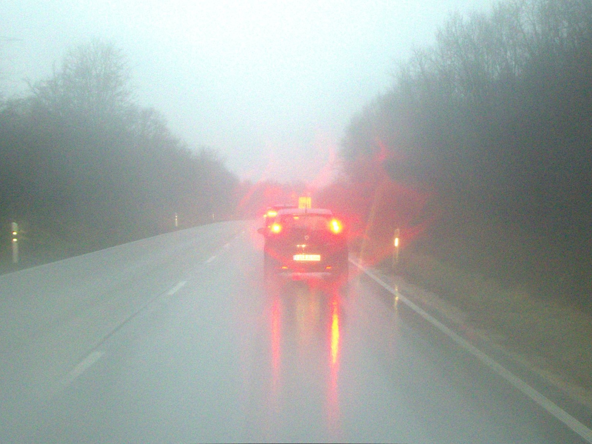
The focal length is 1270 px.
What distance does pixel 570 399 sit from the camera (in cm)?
1074

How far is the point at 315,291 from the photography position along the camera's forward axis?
78.4ft

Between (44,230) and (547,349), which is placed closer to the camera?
(547,349)

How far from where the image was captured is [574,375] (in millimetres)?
11802

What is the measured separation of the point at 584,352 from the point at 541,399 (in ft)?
11.9

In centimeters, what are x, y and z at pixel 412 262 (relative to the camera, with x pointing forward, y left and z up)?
(3102, -286, -99)

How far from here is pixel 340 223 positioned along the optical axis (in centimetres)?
2415

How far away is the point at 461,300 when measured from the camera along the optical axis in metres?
21.2

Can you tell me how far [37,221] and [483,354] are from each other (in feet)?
64.1

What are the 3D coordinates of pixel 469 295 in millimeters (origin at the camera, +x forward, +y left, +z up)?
(21283, -2912, -1227)

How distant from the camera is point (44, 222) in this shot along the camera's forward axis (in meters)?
31.0

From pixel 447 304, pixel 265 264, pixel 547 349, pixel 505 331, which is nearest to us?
pixel 547 349

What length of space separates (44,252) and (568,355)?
65.3ft

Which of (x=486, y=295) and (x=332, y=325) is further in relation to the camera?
(x=332, y=325)

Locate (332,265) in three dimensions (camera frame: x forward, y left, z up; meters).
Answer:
(23.85, -0.69, -0.81)

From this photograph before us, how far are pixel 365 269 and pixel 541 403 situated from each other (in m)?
13.6

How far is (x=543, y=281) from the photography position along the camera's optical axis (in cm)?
3341

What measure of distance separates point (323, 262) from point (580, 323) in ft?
22.1

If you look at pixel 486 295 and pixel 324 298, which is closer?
pixel 486 295

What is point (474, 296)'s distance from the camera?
20.9 meters

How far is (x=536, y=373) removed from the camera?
1200cm

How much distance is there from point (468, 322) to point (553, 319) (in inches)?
66.8

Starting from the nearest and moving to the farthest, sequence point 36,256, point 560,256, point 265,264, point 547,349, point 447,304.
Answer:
point 547,349 → point 447,304 → point 265,264 → point 36,256 → point 560,256
